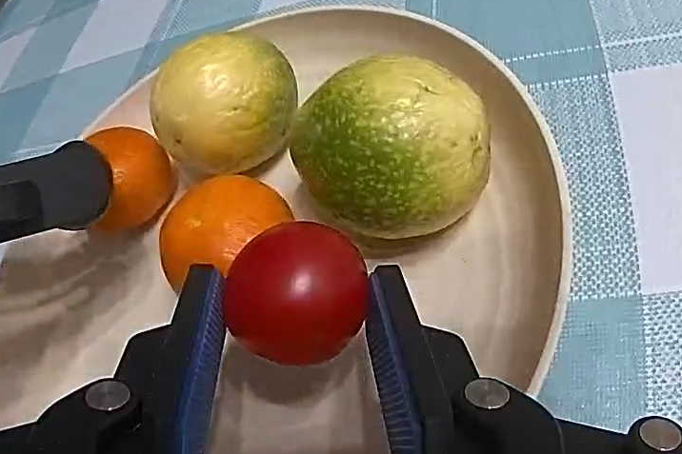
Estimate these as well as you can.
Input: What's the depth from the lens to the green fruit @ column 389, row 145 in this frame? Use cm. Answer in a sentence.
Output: The depth of the green fruit @ column 389, row 145 is 14.2 cm.
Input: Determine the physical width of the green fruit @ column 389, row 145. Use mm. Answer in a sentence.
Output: The breadth of the green fruit @ column 389, row 145 is about 52 mm.
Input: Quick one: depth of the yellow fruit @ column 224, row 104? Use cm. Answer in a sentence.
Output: The distance from the camera to the yellow fruit @ column 224, row 104 is 18.5 cm.
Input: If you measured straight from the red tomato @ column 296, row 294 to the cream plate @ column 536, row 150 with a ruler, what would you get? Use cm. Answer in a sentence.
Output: The vector from the red tomato @ column 296, row 294 to the cream plate @ column 536, row 150 has a length of 7.4 cm.
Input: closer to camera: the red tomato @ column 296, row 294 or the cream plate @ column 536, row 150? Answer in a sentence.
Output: Looking at the red tomato @ column 296, row 294 and the cream plate @ column 536, row 150, what sits nearer the lens is the red tomato.
